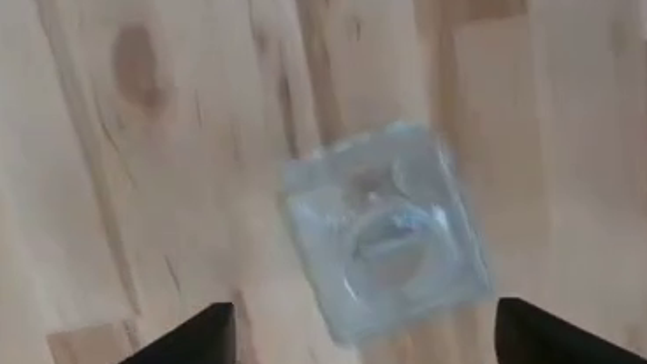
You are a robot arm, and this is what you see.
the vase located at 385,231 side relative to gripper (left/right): right
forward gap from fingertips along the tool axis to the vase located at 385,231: 12.6 cm
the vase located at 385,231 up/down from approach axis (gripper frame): down by 2.9 cm
